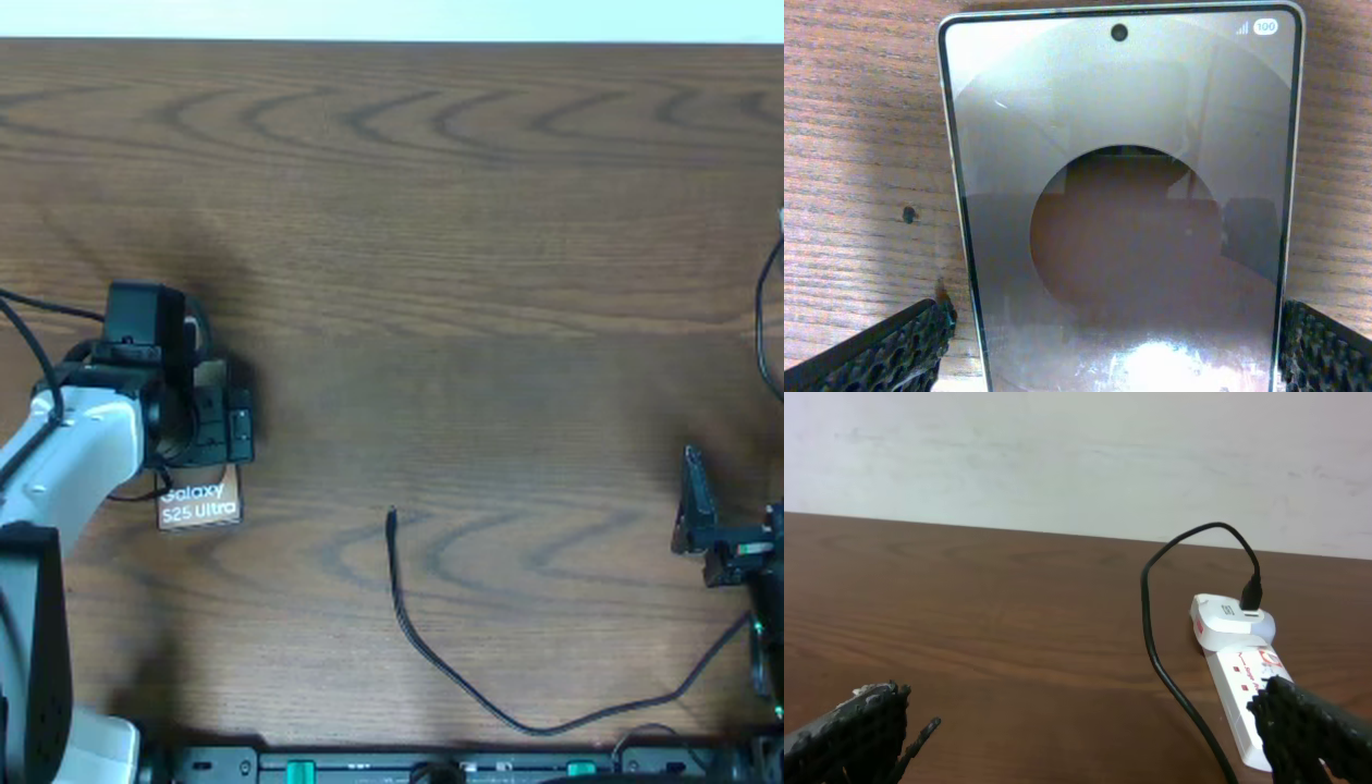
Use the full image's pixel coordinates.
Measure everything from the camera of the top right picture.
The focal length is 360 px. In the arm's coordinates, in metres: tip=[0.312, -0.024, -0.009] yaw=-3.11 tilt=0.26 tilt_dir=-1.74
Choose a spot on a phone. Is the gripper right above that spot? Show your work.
Phone: pixel (1124, 196)
Going straight down, the gripper lands at: (1110, 321)
Gap right in the image ~ 0.003 m
Gap up in the image ~ 0.035 m
Image right, in the arm's axes = (cos(yaw), sin(yaw)) = (cos(-3.11), sin(-3.11)) = (-1.000, -0.032)
Image up, in the arm's axes = (-sin(yaw), cos(yaw)) = (0.032, -1.000)
Move = gap right * image right + gap up * image up = 0.003 * (-1.000, -0.032) + 0.035 * (0.032, -1.000) = (-0.002, -0.035) m
Goal = tip + move = (0.312, -0.024) + (-0.002, -0.035) = (0.310, -0.059) m
Length of the move = sqrt((-0.002)**2 + (-0.035)**2) = 0.035 m
Lined up (within 0.02 m)? 0.035 >= 0.02, so no
